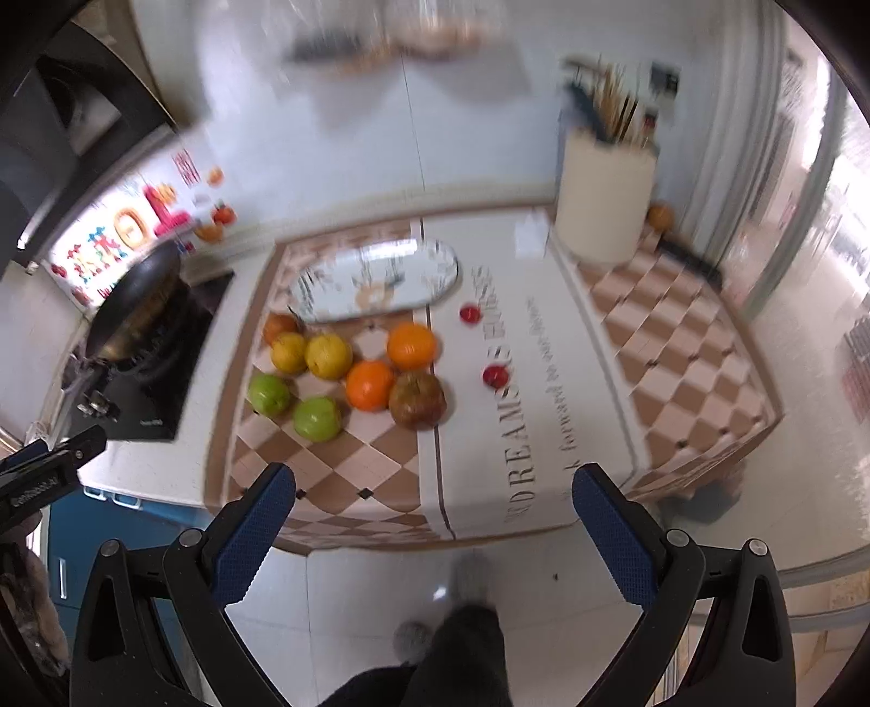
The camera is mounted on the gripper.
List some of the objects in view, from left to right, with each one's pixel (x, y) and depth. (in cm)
- green apple: [268, 395], 39.1 cm
- orange fruit: [276, 323], 44.5 cm
- yellow lemon: [288, 349], 41.7 cm
- green apple: [318, 419], 36.8 cm
- yellow lemon: [328, 357], 40.2 cm
- orange fruit: [369, 384], 37.6 cm
- white rectangular plate: [379, 278], 52.7 cm
- orange fruit: [410, 346], 40.2 cm
- brown red apple: [417, 401], 35.3 cm
- small red fruit: [470, 314], 44.7 cm
- small red fruit: [497, 377], 38.9 cm
- beige utensil holder: [606, 190], 38.6 cm

